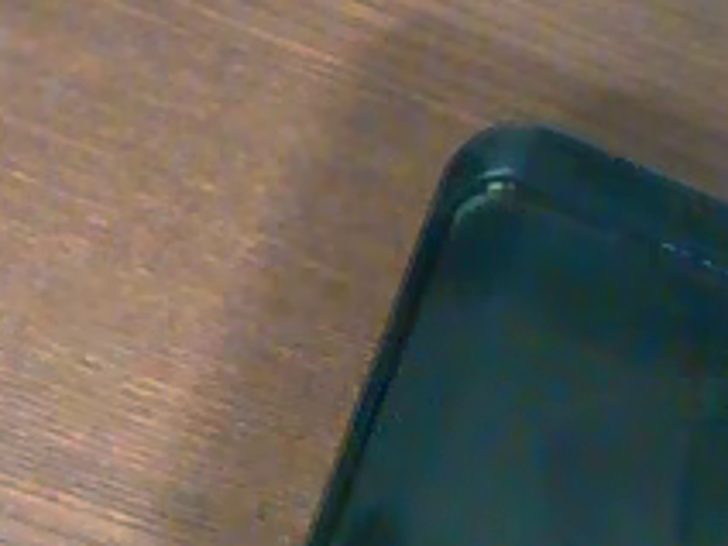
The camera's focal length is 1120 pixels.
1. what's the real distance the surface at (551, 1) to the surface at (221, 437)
That's roughly 17.1cm.
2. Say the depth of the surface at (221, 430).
It's about 32.2cm away.
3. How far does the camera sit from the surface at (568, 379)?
The camera is 32.9cm from the surface at (568, 379).
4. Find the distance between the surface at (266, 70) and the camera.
34.4cm from the camera.
